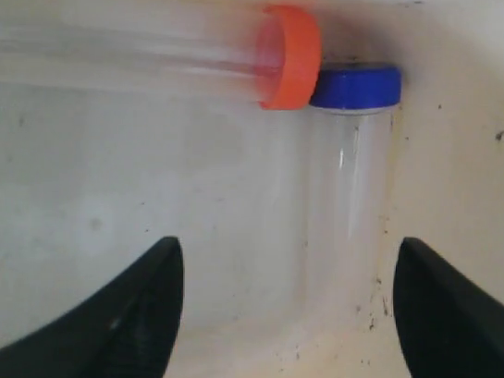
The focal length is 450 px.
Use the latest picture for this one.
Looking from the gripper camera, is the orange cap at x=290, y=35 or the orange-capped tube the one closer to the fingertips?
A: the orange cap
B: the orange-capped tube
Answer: A
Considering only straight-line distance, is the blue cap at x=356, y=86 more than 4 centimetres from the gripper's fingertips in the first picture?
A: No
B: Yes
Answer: B
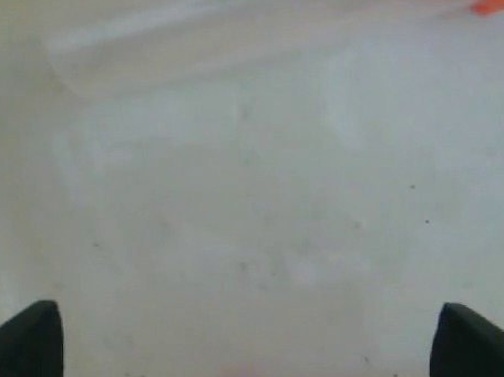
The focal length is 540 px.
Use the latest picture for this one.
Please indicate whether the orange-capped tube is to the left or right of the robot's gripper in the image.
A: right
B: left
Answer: B
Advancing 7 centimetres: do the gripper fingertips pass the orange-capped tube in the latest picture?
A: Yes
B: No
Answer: A
